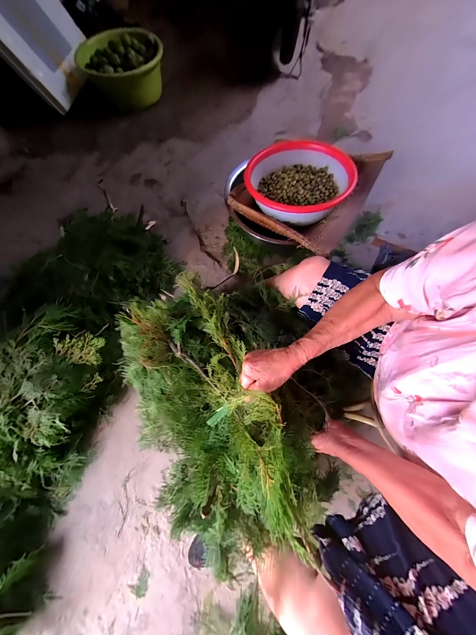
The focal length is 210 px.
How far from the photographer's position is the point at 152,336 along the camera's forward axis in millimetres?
391

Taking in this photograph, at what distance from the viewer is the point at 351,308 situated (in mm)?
330

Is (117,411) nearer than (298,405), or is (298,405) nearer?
(298,405)

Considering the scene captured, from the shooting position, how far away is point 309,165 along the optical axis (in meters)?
0.791

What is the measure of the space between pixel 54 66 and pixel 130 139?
0.431 m

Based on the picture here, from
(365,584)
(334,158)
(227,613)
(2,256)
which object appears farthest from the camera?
(2,256)

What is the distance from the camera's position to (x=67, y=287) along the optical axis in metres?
0.691

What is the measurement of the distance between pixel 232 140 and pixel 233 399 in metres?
1.270

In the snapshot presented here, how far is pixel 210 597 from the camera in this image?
21.67 inches

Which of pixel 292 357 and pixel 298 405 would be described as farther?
pixel 298 405

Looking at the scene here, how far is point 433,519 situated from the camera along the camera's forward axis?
265mm

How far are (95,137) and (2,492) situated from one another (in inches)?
62.79

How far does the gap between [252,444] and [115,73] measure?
165.1 centimetres

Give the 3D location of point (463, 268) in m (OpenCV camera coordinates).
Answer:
(0.238, -0.052, 0.219)

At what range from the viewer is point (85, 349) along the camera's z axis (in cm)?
62.8

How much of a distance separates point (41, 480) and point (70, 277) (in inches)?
24.15

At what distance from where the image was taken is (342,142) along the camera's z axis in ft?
3.776

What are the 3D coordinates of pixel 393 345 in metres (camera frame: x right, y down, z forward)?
(0.267, 0.048, 0.359)

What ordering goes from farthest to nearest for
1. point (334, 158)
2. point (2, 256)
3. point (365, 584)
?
1. point (2, 256)
2. point (334, 158)
3. point (365, 584)

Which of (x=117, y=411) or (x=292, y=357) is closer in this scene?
(x=292, y=357)

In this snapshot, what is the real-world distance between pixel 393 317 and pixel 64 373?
0.815 meters

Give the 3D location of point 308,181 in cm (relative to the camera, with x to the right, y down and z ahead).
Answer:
(25.0, -48.5, 74.4)

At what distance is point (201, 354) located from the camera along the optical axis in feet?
1.347
